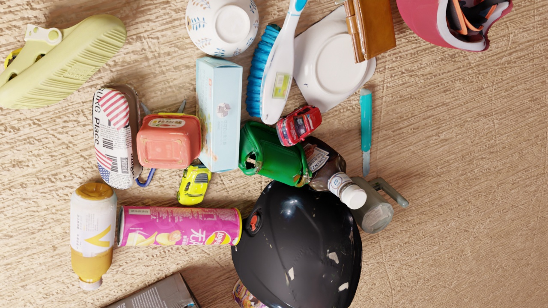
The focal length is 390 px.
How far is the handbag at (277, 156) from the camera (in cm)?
69.1
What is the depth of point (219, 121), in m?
0.609
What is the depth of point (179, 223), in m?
0.672
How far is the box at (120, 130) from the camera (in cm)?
59.0
